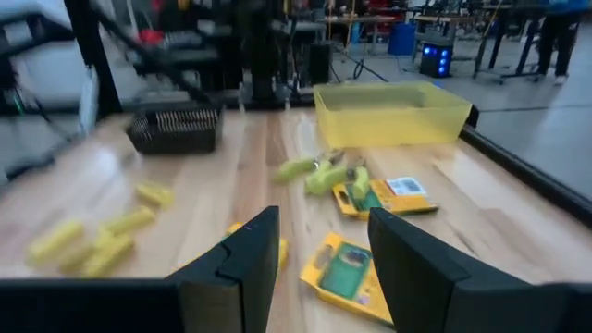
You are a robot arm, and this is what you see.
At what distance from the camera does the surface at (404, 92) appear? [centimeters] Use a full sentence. The estimated depth of the surface at (404, 92) from the camera is 68.9 centimeters.
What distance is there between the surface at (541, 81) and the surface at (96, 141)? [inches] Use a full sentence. In the real scene, the surface at (541, 81) and the surface at (96, 141) are separated by 218.6 inches, point to point.
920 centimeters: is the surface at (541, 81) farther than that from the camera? No.
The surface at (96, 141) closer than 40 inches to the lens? Yes.
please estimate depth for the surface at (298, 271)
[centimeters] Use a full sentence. The surface at (298, 271) lies at roughly 28.9 centimeters from the camera.
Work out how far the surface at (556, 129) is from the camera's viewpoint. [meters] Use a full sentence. Measured from the camera, the surface at (556, 129) is 2.804 meters away.
